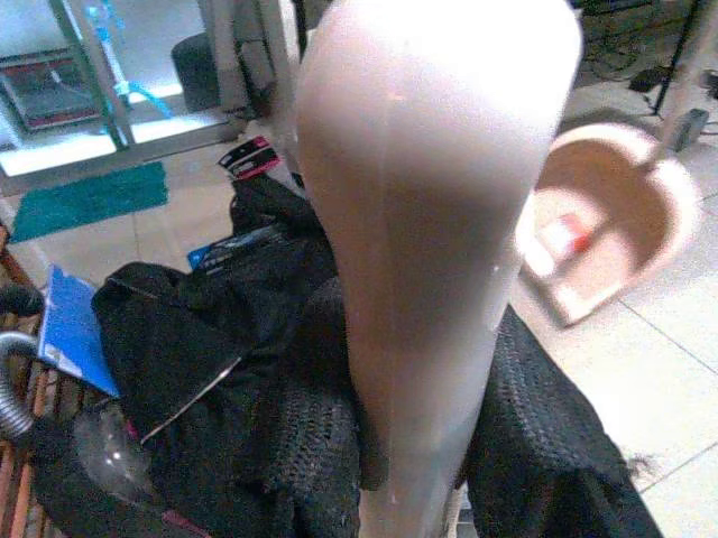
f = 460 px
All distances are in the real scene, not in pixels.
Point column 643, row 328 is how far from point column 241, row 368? 859 mm.
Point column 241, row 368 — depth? 693 mm.
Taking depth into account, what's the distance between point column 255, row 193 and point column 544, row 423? 992 mm.
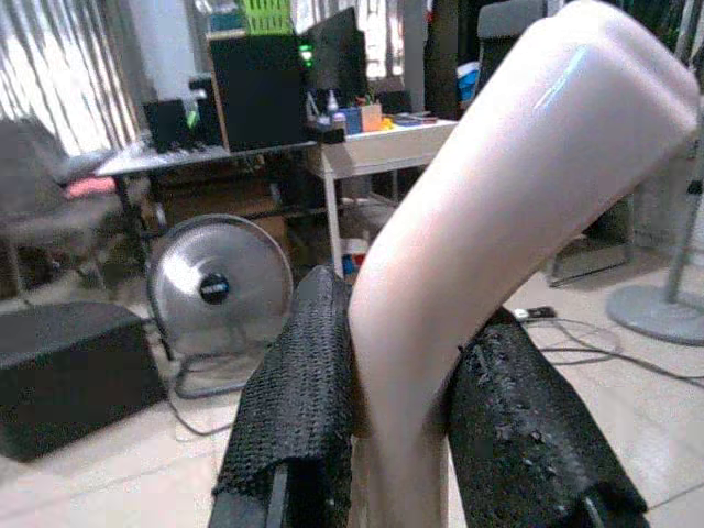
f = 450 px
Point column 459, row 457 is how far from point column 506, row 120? 51 mm.
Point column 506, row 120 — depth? 62 mm.
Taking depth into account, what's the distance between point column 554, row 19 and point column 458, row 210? 32 mm.
